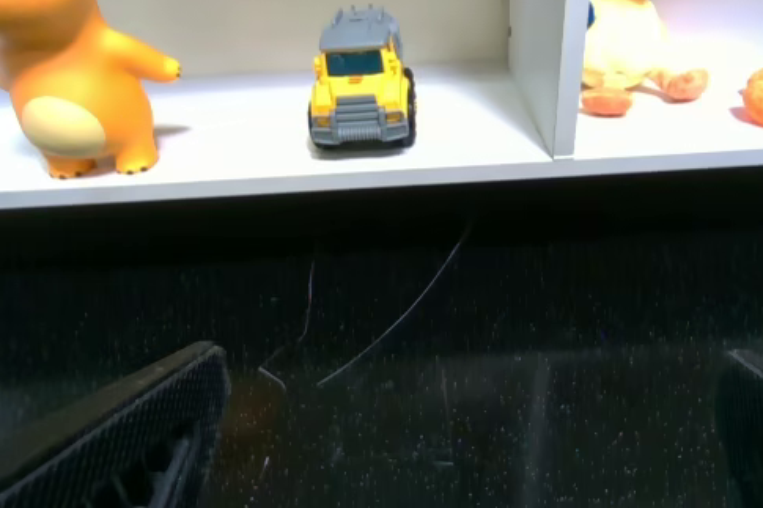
Question: Horizontally speaking, is the yellow toy truck between the yellow plush duck and the right edge of the image?
Answer: No.

Question: If the yellow toy truck and the yellow plush duck swapped places, on which side of the yellow plush duck would the yellow toy truck then be in the image, left or right?
Answer: Right.

